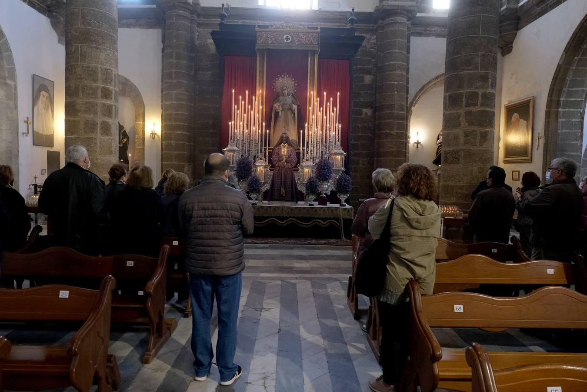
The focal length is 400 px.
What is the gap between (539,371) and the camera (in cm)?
153

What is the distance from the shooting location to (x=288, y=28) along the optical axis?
38.8 feet

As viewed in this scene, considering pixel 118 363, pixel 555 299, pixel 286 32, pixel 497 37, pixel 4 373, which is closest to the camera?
pixel 4 373

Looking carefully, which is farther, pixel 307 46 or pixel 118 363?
pixel 307 46

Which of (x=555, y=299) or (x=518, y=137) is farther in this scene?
(x=518, y=137)

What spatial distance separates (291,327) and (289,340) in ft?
1.04

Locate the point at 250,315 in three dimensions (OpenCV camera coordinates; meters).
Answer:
(-0.47, 1.32, 4.39)

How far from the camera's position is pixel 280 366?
3.27 metres

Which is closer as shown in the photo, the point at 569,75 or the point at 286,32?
the point at 569,75

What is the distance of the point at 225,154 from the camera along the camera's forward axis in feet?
33.1

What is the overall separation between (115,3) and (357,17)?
28.7 feet

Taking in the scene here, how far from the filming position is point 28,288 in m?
2.49

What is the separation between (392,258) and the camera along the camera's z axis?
268 cm

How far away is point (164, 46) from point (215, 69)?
67.4 inches

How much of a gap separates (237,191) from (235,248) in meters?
0.41

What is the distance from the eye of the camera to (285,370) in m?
3.21

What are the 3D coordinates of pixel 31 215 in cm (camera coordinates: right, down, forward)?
(-710, 53, 1078)

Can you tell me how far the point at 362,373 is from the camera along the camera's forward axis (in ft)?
10.5

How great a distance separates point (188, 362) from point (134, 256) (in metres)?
1.02

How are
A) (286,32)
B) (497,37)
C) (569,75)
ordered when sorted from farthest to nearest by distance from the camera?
(286,32) > (569,75) > (497,37)

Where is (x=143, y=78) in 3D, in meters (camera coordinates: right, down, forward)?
(-4.92, -3.86, 13.05)

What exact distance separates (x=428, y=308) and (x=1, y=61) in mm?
11550

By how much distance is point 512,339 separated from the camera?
3.90m
